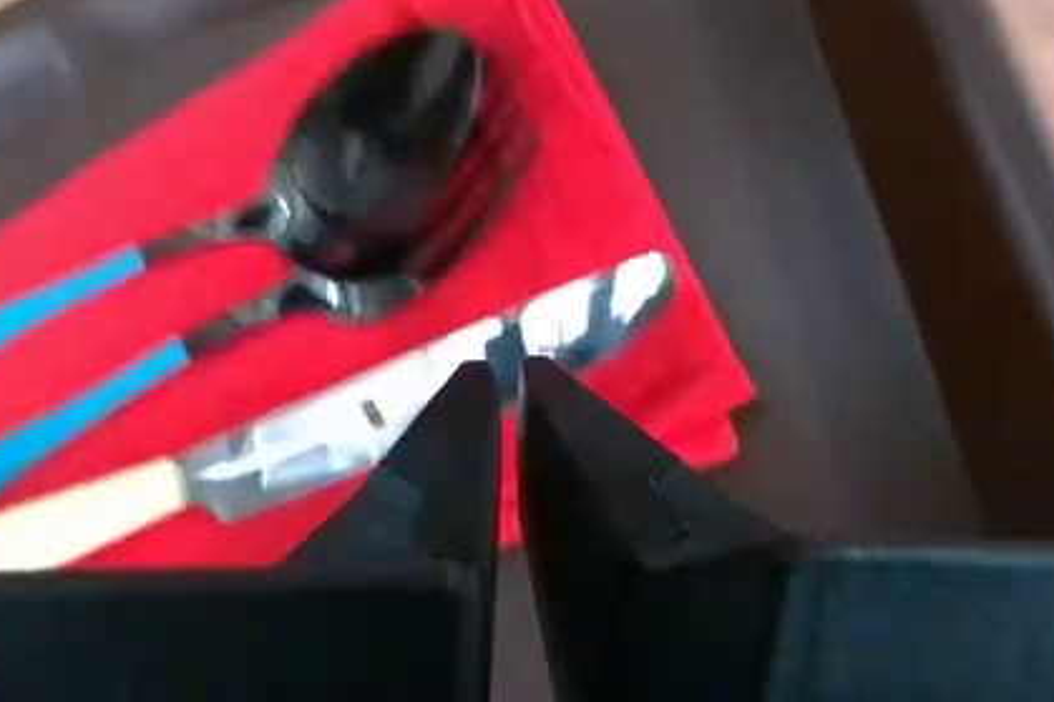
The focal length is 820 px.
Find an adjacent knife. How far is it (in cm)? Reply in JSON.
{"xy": [320, 439], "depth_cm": 15.6}
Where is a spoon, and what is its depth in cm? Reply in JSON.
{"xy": [376, 139], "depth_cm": 16.5}
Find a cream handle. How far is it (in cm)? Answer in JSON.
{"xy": [41, 534], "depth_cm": 18.0}
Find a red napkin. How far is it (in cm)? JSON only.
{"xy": [584, 220], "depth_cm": 15.2}
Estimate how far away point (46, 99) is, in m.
0.23
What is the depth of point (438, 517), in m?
0.06
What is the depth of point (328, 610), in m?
0.03
